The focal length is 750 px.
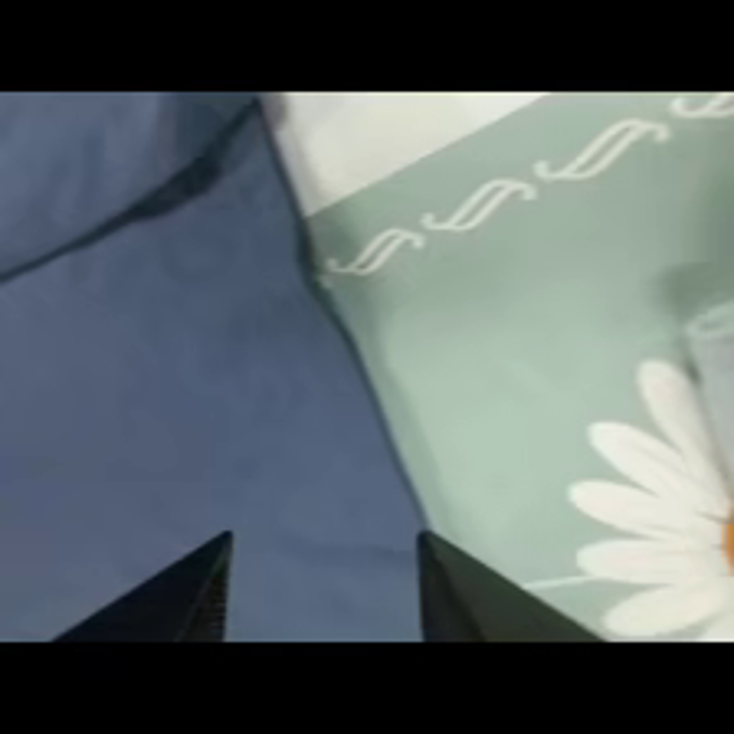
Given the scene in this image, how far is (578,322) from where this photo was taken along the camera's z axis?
0.217 meters

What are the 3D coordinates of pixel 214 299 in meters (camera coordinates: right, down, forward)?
(-0.039, -0.040, 0.279)

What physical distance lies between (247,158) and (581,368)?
12.9 cm

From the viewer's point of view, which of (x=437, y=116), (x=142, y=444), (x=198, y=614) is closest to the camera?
(x=198, y=614)

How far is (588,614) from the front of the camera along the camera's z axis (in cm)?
24.3

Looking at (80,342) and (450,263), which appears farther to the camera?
(80,342)

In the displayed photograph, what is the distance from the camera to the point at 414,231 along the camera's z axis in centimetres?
23.3

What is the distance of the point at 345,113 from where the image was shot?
0.762 feet

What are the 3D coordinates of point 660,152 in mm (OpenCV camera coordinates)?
(88, -66, 194)

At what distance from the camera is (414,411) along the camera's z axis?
9.98 inches

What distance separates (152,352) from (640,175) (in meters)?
0.188

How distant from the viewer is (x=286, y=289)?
0.862 feet

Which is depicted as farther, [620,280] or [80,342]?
[80,342]

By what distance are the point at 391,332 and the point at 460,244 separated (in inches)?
1.48

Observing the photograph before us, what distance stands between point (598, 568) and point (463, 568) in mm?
91

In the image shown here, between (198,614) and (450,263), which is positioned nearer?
(198,614)

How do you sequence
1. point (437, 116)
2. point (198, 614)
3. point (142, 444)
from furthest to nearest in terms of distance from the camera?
point (142, 444), point (437, 116), point (198, 614)

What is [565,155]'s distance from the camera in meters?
0.205

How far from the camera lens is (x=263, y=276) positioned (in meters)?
0.265

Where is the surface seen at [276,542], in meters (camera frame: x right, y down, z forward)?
(-0.017, 0.053, 0.298)

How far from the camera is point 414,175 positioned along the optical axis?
8.96 inches

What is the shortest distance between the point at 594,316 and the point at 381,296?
0.220 feet

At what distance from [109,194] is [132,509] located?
0.134m
